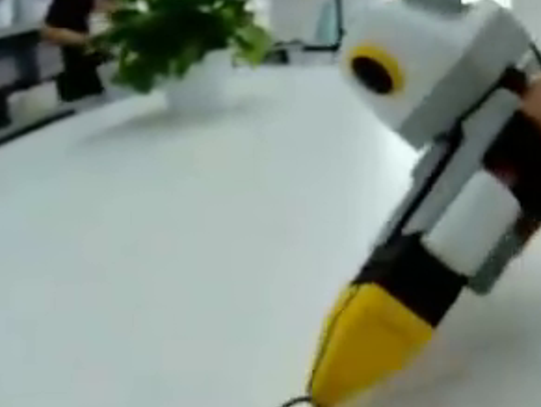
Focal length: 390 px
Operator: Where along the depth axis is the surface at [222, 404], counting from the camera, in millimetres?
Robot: Approximately 153 mm.
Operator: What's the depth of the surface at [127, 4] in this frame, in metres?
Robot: 0.702 m.
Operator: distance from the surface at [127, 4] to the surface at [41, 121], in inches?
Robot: Around 72.2 in.
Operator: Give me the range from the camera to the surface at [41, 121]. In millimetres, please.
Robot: That's 2145 mm.
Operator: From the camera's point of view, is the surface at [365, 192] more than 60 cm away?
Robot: No
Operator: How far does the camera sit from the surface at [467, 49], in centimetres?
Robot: Roughly 12.7 cm from the viewpoint.
